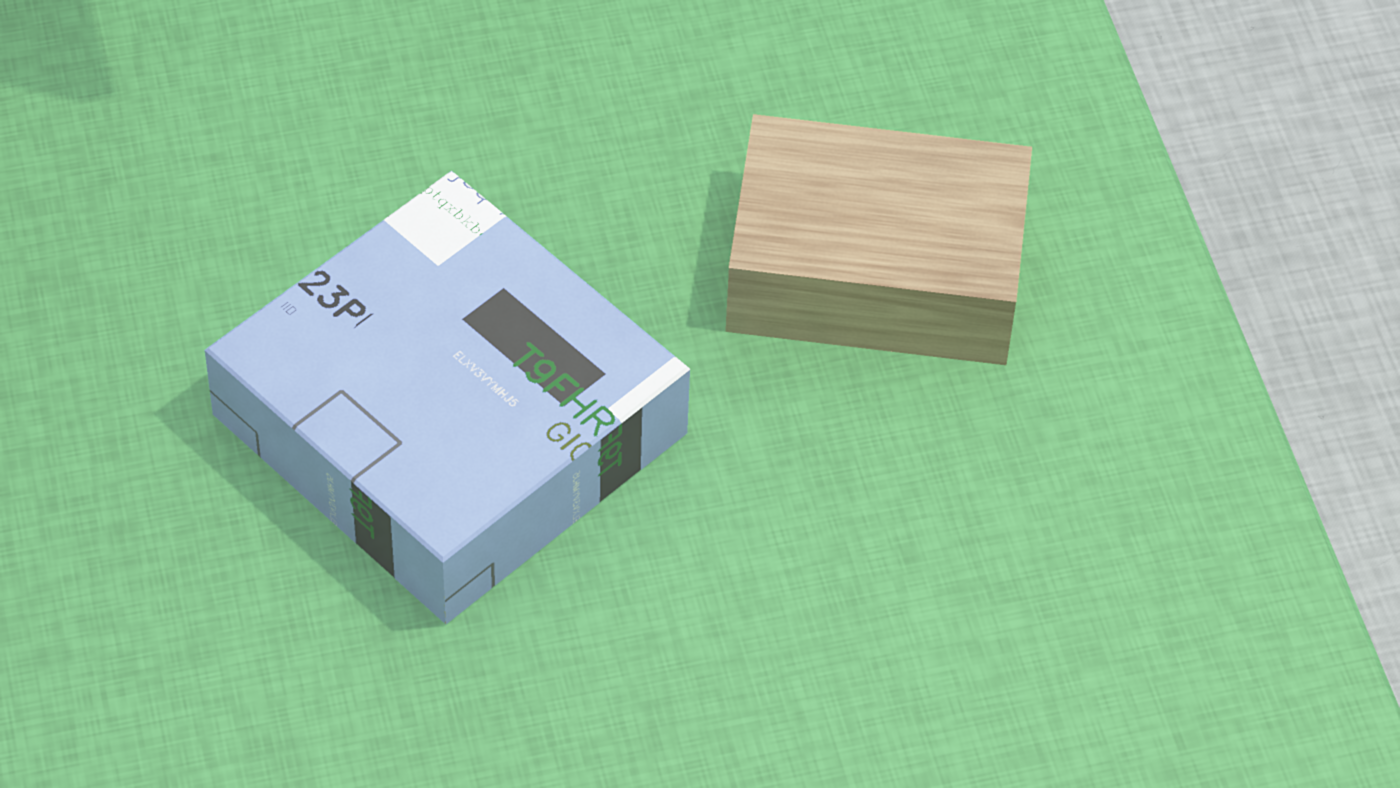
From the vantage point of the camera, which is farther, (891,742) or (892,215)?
(892,215)

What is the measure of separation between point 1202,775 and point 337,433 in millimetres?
222

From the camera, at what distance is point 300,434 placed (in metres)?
0.935

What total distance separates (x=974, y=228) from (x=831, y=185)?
3.8 centimetres

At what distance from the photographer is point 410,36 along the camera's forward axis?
104.7cm

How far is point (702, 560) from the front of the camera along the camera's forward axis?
0.951 metres

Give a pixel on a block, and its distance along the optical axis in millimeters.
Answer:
(878, 239), 977 millimeters

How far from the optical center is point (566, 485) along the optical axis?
3.080 ft

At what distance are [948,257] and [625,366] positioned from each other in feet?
0.291

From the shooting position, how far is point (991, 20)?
3.466ft

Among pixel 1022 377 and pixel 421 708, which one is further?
pixel 1022 377

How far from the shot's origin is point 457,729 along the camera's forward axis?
921 mm

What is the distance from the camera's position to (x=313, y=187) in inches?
40.00

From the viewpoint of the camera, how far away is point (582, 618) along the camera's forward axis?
3.084ft

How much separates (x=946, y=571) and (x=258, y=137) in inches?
8.75

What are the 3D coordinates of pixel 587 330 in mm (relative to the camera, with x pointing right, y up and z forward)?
(-28, 16, 955)

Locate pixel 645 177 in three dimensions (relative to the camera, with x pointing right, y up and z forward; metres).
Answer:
(-0.014, 0.057, 1.021)
